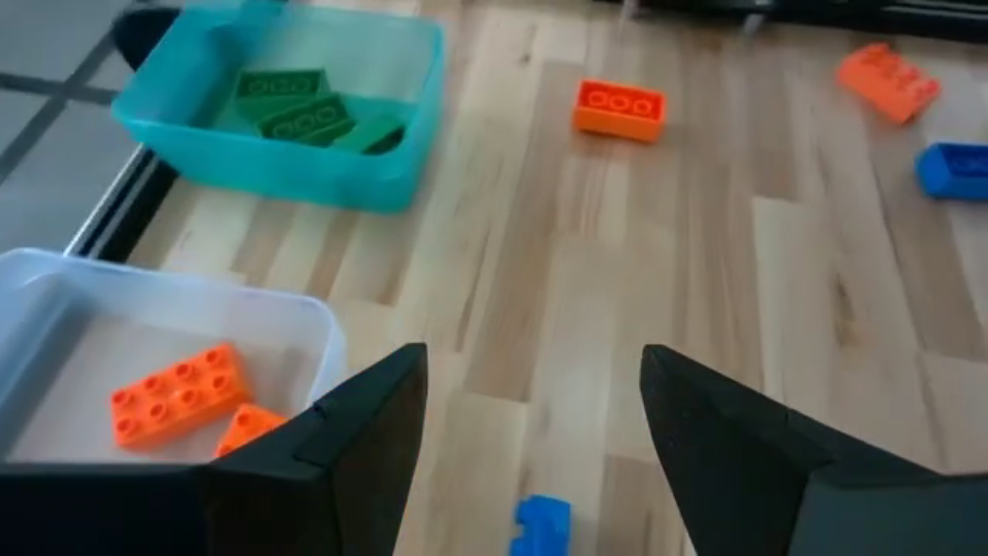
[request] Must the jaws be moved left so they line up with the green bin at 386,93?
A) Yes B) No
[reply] A)
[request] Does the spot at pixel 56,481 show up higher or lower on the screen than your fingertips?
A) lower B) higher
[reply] A)
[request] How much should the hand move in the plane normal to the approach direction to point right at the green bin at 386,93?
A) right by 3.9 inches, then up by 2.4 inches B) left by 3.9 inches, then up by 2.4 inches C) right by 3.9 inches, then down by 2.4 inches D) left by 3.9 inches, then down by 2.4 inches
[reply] B)
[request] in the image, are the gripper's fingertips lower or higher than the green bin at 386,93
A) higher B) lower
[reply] B)
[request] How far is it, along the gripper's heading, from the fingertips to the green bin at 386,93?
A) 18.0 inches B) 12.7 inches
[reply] B)
